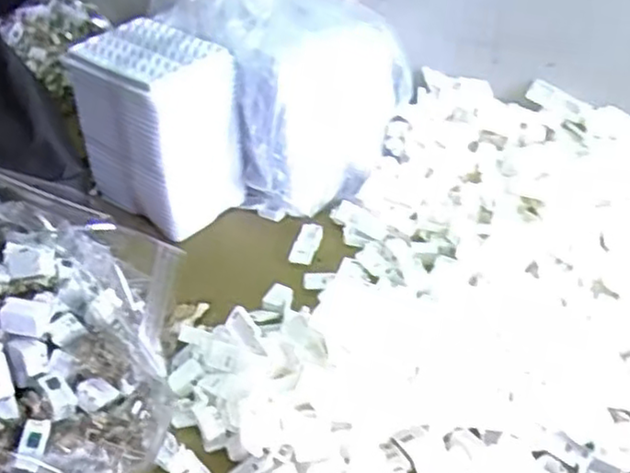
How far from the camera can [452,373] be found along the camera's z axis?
0.46m

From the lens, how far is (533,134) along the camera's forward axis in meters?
0.66

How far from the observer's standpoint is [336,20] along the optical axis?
2.151 ft

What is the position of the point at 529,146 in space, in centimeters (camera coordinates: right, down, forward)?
(20.3, -8.5, 64.8)

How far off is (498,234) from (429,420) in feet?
0.69

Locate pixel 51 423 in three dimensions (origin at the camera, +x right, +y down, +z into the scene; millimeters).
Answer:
(-153, 110, 409)

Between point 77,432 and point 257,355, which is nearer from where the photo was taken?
point 77,432

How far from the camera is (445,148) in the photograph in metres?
0.67

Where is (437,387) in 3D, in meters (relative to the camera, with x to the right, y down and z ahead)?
(0.081, 0.101, 0.453)

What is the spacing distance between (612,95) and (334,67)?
0.26 meters

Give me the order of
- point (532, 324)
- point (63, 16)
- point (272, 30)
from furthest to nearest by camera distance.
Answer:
point (63, 16) → point (272, 30) → point (532, 324)

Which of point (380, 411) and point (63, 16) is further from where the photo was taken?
point (63, 16)

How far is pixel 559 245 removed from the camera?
58.1cm

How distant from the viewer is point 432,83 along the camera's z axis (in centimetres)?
69.0

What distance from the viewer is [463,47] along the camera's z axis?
0.70m

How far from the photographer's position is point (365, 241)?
629 millimetres

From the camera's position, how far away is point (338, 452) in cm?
42.4

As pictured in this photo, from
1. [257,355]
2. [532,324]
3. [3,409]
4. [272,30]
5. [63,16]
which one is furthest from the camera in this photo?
[63,16]

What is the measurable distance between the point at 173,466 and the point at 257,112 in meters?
0.31

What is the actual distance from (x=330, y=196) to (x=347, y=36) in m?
0.15

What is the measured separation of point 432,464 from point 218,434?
0.14 meters

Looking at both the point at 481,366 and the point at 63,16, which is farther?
the point at 63,16

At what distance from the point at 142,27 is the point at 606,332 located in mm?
492
